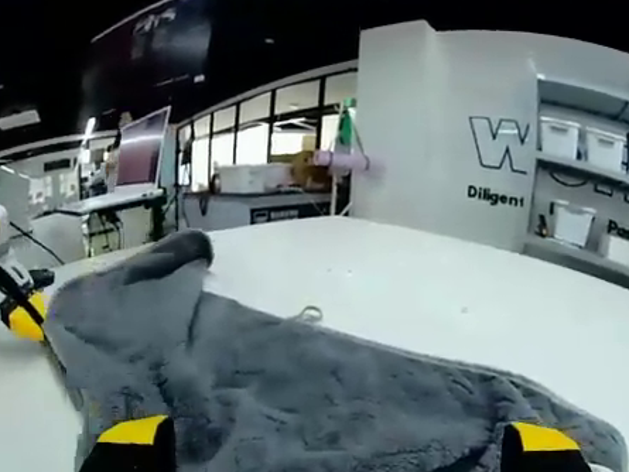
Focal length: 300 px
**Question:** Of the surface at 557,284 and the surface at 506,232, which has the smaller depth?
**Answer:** the surface at 557,284

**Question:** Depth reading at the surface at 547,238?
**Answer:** 1.54 m

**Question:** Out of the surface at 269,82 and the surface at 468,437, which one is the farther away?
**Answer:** the surface at 269,82

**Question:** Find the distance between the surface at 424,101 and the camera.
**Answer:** 2.45 m

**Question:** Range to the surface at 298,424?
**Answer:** 0.16 m

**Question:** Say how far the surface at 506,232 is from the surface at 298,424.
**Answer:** 2.57 m

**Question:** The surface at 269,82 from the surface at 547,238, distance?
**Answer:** 4.50 m

